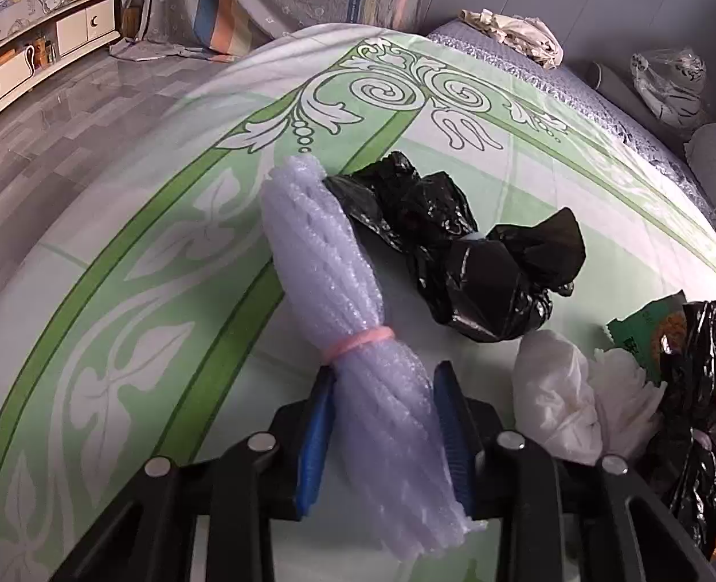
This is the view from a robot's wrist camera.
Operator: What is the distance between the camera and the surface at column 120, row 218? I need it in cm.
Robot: 15.5 centimeters.
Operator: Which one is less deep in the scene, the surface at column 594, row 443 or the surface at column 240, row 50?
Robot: The surface at column 594, row 443.
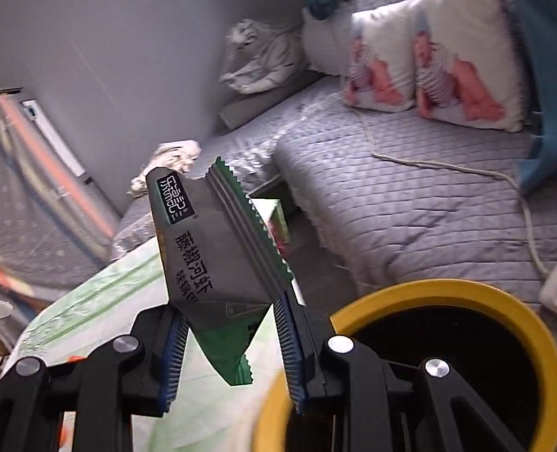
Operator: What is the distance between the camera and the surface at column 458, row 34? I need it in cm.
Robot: 61.3 centimeters.
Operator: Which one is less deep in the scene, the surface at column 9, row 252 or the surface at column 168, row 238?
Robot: The surface at column 168, row 238.
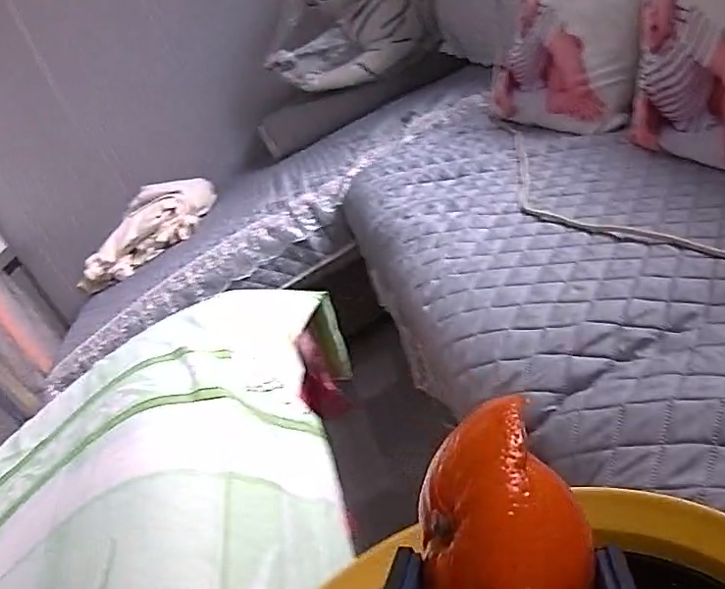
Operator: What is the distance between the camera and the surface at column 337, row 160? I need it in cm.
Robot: 157.3 centimeters.
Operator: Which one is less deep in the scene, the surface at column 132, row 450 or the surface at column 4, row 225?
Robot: The surface at column 132, row 450.
